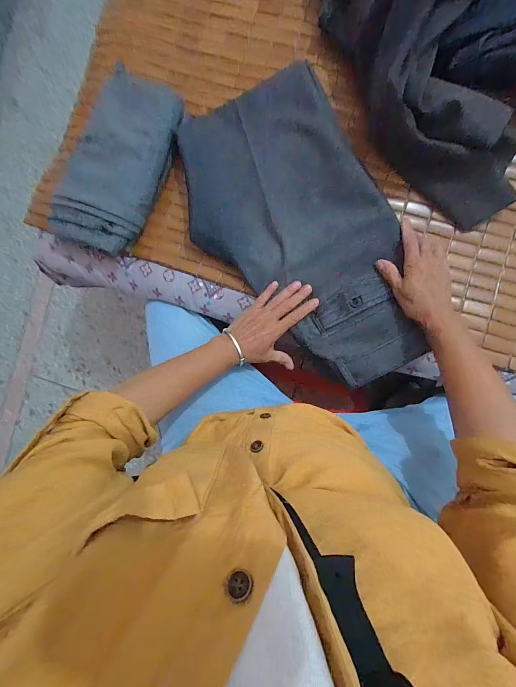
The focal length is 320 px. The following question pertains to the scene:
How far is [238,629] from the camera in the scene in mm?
138

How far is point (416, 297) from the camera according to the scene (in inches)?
16.57

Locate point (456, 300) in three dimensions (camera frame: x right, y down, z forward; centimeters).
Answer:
(30.6, -6.6, 48.6)

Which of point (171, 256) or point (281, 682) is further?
point (171, 256)

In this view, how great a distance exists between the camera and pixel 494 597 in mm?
216

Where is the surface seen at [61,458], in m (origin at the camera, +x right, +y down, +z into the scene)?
(-0.161, 0.094, 0.258)

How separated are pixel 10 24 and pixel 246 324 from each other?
5.056 ft

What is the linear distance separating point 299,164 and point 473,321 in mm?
357

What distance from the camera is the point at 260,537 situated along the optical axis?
0.17m

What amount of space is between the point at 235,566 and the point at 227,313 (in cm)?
41.0

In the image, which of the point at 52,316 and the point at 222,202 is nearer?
the point at 222,202

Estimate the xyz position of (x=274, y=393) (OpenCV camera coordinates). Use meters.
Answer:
(0.026, 0.080, 0.502)

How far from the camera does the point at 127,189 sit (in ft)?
1.66

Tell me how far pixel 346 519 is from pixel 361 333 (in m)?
0.30

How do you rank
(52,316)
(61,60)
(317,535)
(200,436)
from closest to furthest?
1. (317,535)
2. (200,436)
3. (52,316)
4. (61,60)

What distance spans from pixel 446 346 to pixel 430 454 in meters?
0.14

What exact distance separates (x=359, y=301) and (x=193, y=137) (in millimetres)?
372

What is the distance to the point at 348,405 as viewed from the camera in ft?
2.36

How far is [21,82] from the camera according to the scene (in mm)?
1174

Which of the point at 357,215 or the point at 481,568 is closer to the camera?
the point at 481,568

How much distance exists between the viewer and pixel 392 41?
1.318 feet

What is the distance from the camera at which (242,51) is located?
545 millimetres

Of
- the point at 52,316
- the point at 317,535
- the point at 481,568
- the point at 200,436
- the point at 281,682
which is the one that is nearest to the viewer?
the point at 281,682
